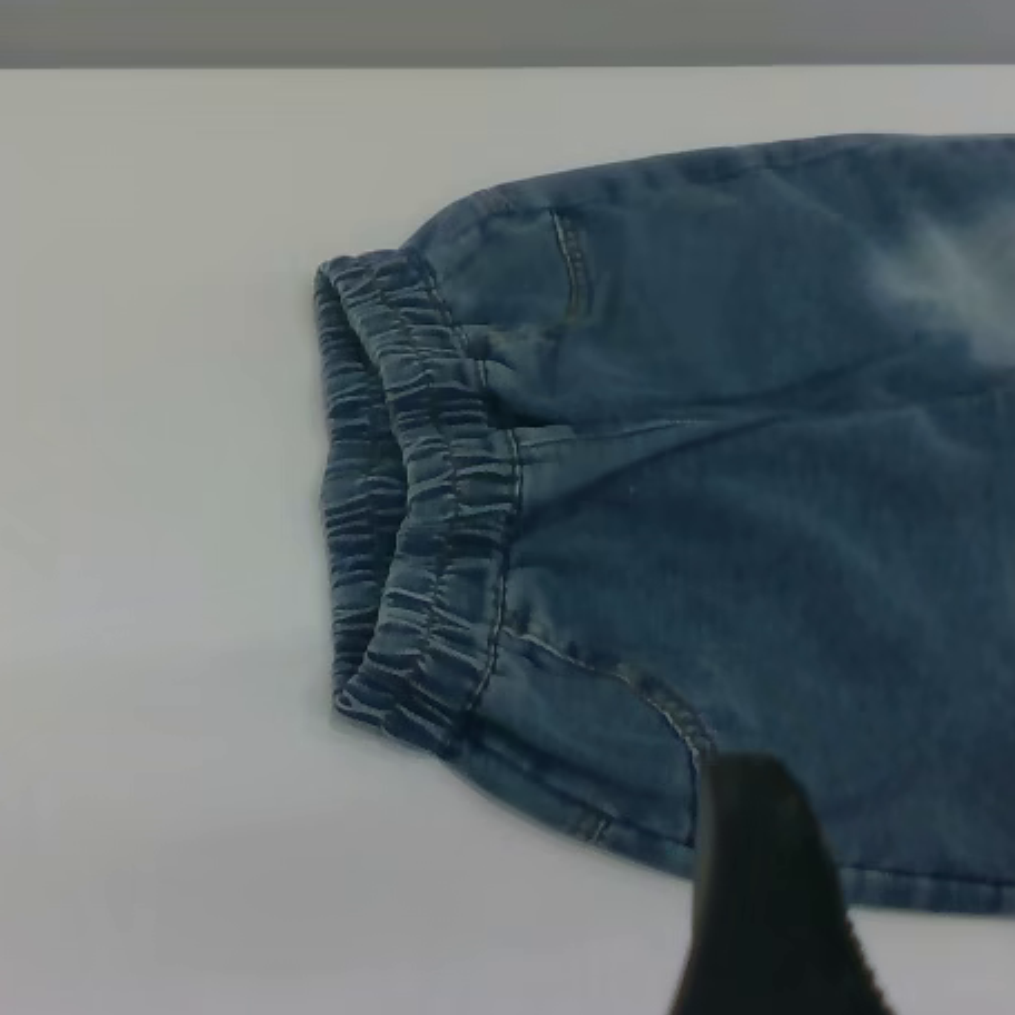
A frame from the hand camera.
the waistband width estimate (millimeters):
75
